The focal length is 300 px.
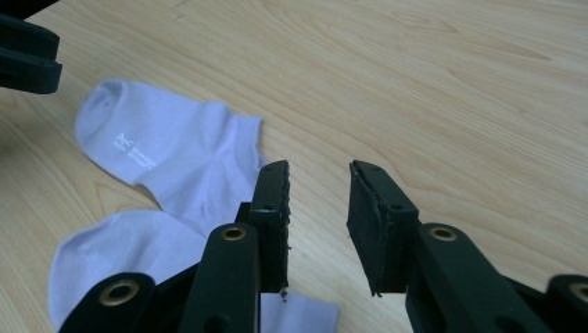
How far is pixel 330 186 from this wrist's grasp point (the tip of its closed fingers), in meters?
0.08

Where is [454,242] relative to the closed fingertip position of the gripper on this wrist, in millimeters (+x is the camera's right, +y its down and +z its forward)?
(27, 8, -46)

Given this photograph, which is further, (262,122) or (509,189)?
(262,122)

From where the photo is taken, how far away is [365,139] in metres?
0.20

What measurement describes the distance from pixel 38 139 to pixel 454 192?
1.013 ft

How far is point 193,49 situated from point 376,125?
185mm

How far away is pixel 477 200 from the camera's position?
17.4 cm

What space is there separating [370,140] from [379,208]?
0.13 m

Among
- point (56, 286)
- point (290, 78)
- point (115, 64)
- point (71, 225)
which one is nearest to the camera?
point (56, 286)

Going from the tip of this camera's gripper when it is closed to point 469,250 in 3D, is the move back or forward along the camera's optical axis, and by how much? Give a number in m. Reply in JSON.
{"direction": "back", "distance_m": 0.048}

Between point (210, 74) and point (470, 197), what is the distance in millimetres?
217

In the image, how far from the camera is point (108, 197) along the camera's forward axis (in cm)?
20.3

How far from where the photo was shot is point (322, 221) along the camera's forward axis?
0.18m

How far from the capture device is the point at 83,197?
20.5 centimetres

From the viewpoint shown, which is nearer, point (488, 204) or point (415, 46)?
point (488, 204)

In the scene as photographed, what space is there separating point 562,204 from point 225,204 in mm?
194

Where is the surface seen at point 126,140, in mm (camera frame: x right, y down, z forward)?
(-119, -19, 214)

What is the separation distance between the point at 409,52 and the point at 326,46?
6.9cm

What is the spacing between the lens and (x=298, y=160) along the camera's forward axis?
0.20 metres

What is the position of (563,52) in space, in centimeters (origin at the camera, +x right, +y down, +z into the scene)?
(20.6, -8.8, 22.8)

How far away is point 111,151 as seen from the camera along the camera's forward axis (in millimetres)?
211

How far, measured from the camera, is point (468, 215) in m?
0.17

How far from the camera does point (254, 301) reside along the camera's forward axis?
0.171 feet

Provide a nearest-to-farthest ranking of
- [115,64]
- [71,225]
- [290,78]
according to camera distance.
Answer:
[71,225], [290,78], [115,64]

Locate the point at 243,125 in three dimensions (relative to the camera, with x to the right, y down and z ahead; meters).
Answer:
(-0.035, -0.030, 0.216)

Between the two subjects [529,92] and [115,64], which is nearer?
[529,92]

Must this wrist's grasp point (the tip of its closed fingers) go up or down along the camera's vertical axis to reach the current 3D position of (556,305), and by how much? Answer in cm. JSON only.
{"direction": "down", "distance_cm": 1.8}
